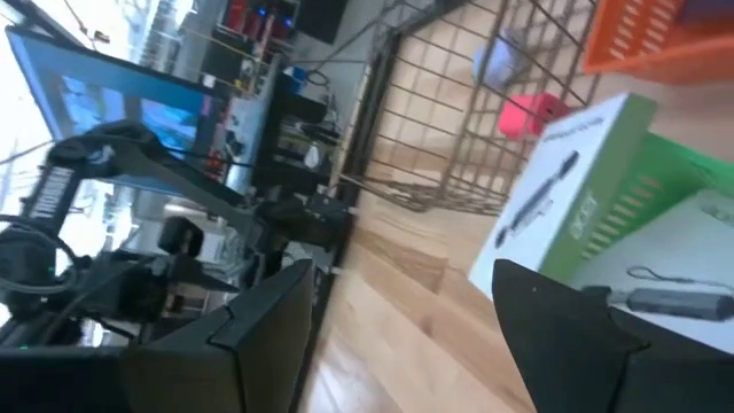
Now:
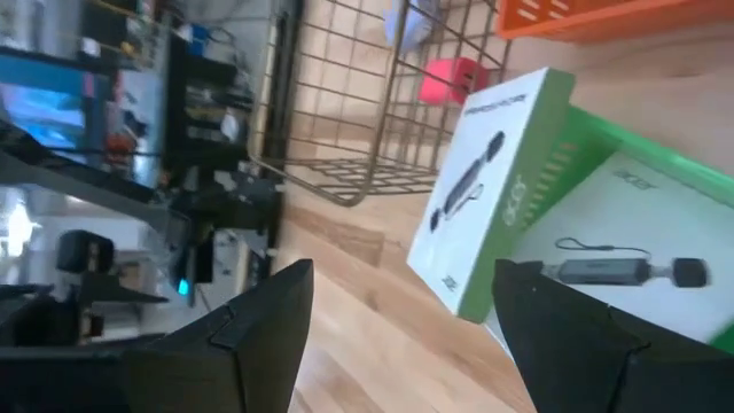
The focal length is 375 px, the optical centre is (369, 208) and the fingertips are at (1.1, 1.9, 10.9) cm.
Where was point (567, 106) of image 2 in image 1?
[647, 131]
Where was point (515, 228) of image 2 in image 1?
[582, 244]
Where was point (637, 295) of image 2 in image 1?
[714, 329]
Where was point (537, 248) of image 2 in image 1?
[606, 273]
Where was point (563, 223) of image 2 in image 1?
[638, 252]
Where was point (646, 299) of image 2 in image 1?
[728, 337]
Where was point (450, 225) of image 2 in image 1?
[516, 241]
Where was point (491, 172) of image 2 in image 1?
[562, 189]
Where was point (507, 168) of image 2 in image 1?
[578, 182]
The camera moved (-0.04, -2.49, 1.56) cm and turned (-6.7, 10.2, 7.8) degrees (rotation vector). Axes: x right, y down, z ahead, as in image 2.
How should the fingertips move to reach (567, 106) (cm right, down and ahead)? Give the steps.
Match in image 1: (647, 131)
Lens distortion: small
Corrected for the turn = (647, 131) rotated by (6.7, -10.2, -7.8) degrees = (548, 64)
Parallax in y = 64 − 106 = -42 px
Pixels from centre = 64 − 208 = -144 px
Depth = (focal length × move down − pixels from centre × move ahead) / parallax = (375 × (-2.49) − (-144) × 1.56) / (-42) = (-933.75 − (-224.64)) / (-42) = -709.11 / (-42) = 16.9 cm
Right of the camera = (x − centre x) × depth / focal length = (567 − 369) × 16.9 / 375 = 8.9 cm
Down from the camera = (y − centre y) × depth / focal length = (106 − 208) × 16.9 / 375 = -4.6 cm
Offset = (right, down, depth) − fingertips = (8.9, -4.6, 16.9) − (1.1, 1.9, 10.9) = (7.8, -6.5, 6.0) cm
Between the fingers? no
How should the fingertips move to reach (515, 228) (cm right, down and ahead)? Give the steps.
Match in image 1: (582, 244)
Lens distortion: small
Corrected for the turn = (582, 244) rotated by (6.7, -10.2, -7.8) degrees = (501, 176)
Parallax in y = 176 − 228 = -52 px
Pixels from centre = 176 − 208 = -32 px
Depth = (focal length × move down − pixels from centre × move ahead) / parallax = (375 × (-2.49) − (-32) × 1.56) / (-52) = (-933.75 − (-49.92)) / (-52) = -883.83 / (-52) = 17.0 cm
Right of the camera = (x − centre x) × depth / focal length = (515 − 369) × 17.0 / 375 = 6.6 cm
Down from the camera = (y − centre y) × depth / focal length = (228 − 208) × 17.0 / 375 = 0.9 cm
Offset = (right, down, depth) − fingertips = (6.6, 0.9, 17.0) − (1.1, 1.9, 10.9) = (5.5, -1.0, 6.1) cm
Between the fingers? no
